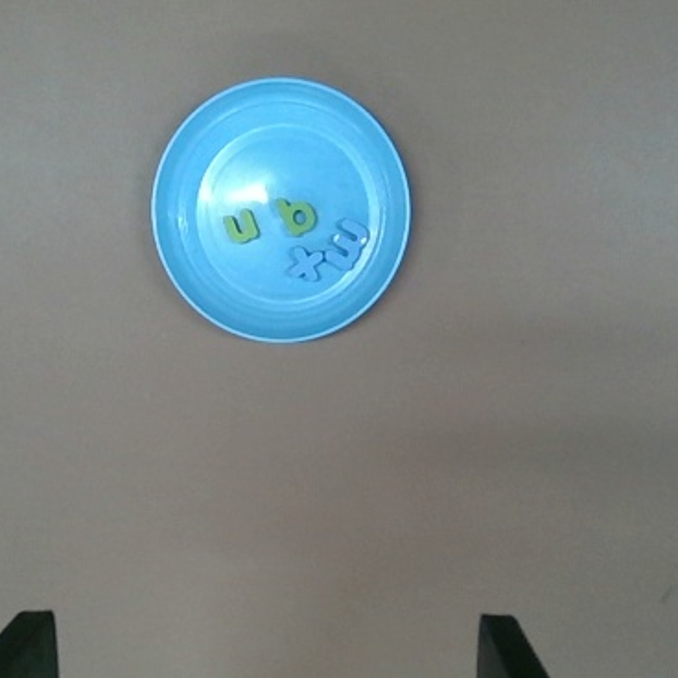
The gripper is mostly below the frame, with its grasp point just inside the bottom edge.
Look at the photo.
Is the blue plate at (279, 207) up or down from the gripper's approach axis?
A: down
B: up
B
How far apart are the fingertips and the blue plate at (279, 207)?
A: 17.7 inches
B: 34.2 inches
A
